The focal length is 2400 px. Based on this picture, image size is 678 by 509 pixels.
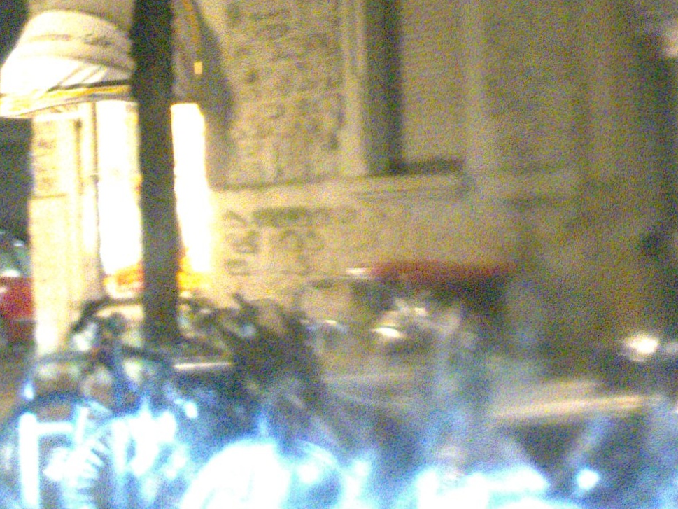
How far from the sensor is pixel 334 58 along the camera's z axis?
60.2 feet

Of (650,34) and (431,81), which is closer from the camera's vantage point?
(650,34)

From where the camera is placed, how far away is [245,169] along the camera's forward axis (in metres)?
19.2

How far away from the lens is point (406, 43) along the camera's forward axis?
1795 cm

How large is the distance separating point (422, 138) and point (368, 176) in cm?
51

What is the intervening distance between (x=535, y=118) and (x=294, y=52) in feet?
9.69

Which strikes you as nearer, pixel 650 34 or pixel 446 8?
pixel 650 34

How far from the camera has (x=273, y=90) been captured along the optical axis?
18971mm

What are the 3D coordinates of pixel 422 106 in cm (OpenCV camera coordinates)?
(62, -109, 1790)

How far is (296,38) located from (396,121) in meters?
1.23

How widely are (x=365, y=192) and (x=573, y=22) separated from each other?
2.53m

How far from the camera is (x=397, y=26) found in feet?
59.0

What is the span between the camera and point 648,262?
15.6m

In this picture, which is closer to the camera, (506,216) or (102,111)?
(506,216)

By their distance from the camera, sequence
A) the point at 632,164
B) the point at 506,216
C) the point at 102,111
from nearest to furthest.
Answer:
1. the point at 632,164
2. the point at 506,216
3. the point at 102,111

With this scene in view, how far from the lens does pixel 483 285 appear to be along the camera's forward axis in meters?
15.3

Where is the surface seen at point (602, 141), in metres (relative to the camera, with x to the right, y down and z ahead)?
(1.72, -0.74, 15.79)

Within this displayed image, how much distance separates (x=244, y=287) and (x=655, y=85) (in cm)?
486

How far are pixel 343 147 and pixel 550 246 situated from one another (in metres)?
2.56

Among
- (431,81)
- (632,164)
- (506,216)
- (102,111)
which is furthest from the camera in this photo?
(102,111)

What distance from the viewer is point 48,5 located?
21264 mm

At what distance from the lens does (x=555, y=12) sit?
16.2m

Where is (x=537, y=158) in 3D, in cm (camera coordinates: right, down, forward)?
(135, -65, 1642)
